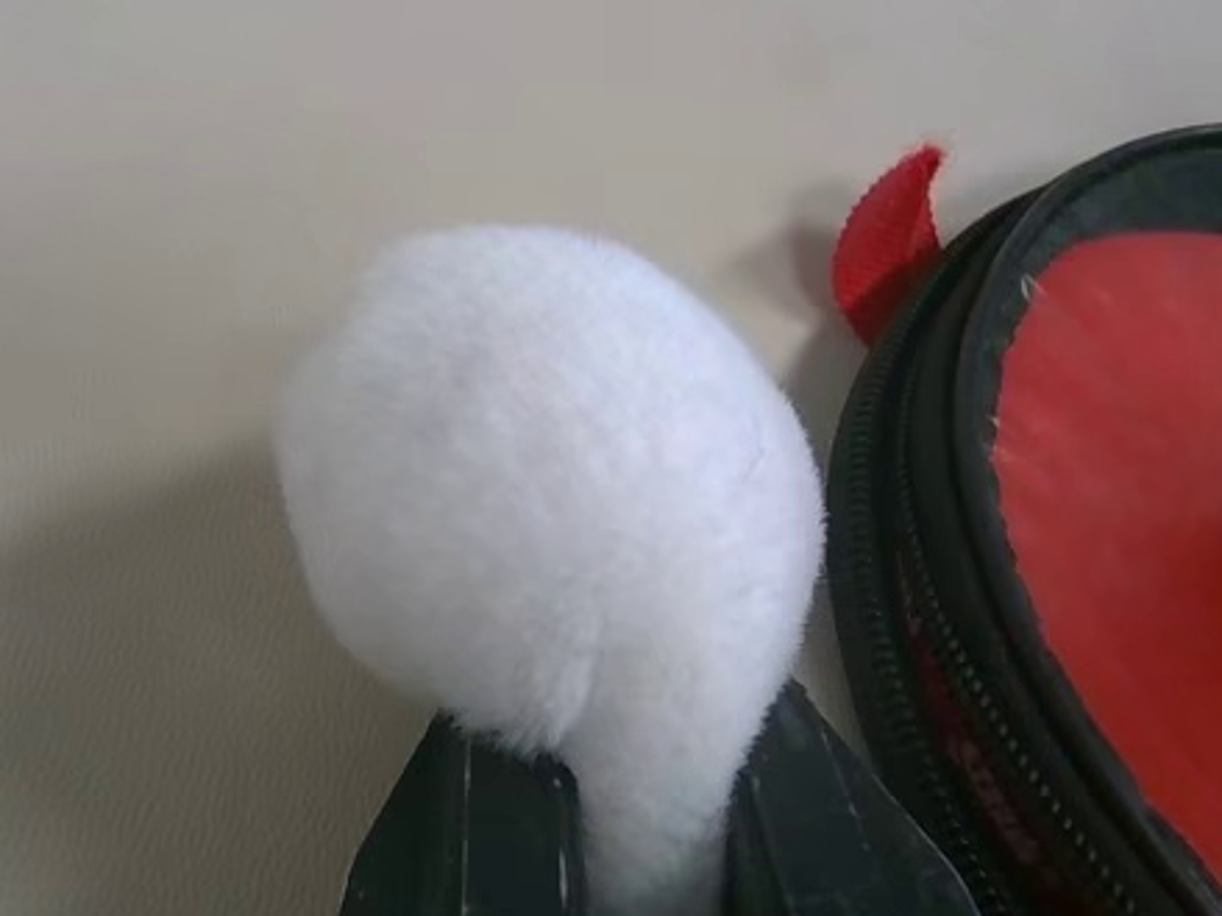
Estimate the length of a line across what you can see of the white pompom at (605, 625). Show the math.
Real size ≈ 3.0 cm
Opposite edges: (454, 715), (820, 498)
Apparent size = √((820 − 454)² + (715 − 498)²) = 425 px
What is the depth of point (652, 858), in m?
0.068
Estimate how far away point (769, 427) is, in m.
0.075
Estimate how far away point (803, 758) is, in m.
0.070
